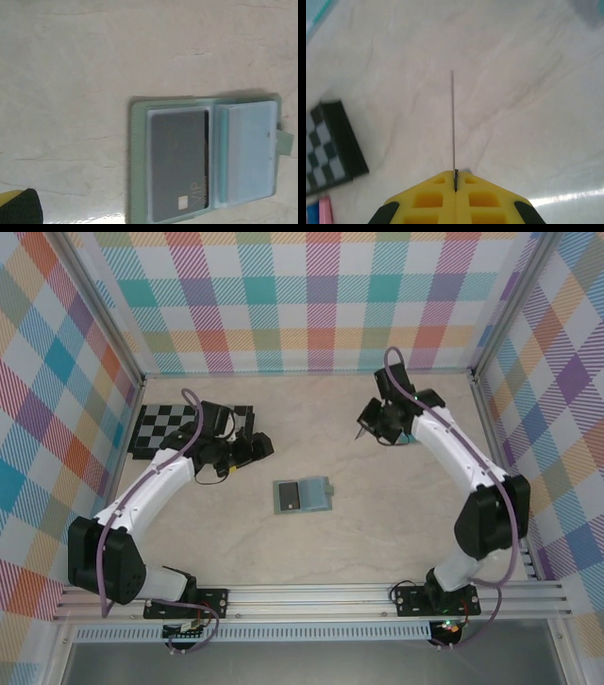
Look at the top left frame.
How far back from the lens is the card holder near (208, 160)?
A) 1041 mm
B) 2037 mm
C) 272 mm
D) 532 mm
C
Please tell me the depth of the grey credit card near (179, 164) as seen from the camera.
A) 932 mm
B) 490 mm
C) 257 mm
C
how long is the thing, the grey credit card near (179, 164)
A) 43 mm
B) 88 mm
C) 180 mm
B
